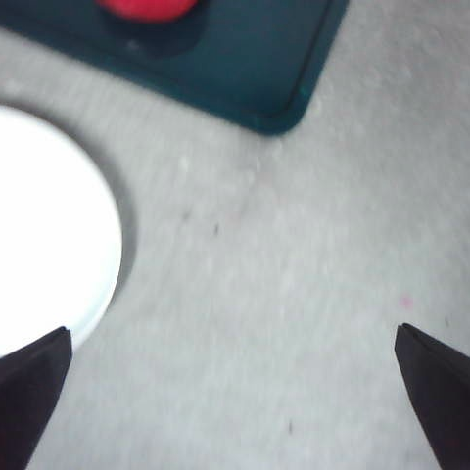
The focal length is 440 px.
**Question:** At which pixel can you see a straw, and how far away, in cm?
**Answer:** I'd need a view that shows the straw, and this one doesn't.

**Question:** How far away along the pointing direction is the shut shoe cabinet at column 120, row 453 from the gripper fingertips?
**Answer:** The camera can't see the shut shoe cabinet from here.

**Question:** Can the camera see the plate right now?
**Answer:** yes

